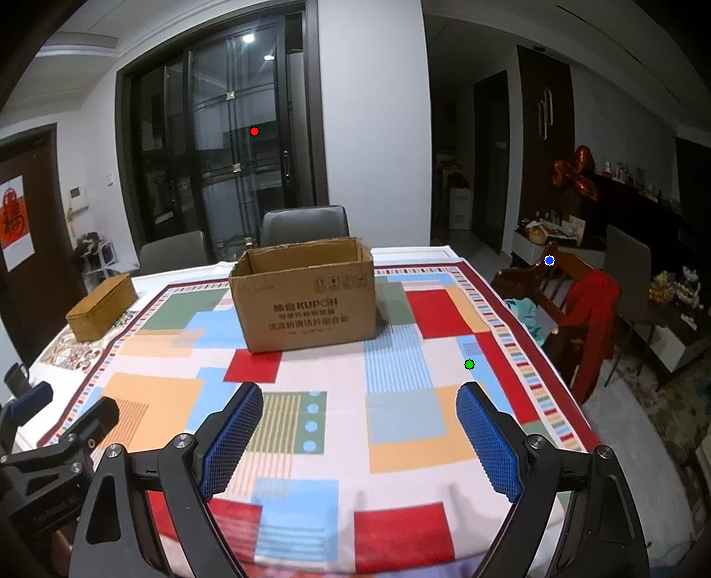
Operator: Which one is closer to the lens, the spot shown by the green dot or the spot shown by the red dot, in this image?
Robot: The nearer one is the spot shown by the green dot.
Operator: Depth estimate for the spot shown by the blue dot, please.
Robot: That's 0.78 m.
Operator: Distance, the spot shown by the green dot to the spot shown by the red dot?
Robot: My estimate is 1.70 m.
